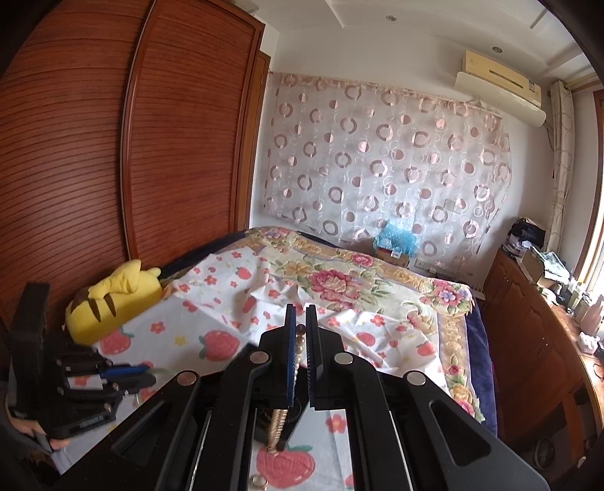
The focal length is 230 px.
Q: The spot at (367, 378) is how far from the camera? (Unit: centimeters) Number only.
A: 6.7
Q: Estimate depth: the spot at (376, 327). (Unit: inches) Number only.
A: 34.7
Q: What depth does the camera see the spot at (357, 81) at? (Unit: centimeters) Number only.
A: 157.2
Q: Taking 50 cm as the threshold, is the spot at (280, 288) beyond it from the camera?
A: Yep.
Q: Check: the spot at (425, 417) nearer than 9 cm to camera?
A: Yep.
